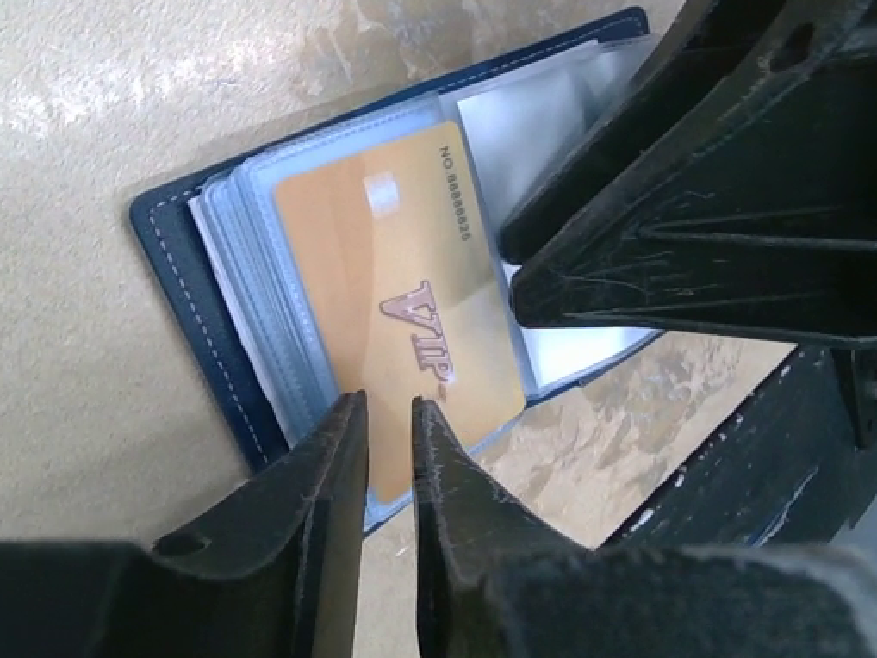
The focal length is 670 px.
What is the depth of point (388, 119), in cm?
16.0
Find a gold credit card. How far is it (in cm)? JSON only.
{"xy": [381, 224], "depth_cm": 16.0}
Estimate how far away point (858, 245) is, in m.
0.13
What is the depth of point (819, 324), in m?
0.14
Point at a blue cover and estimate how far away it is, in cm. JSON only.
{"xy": [166, 233], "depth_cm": 14.0}
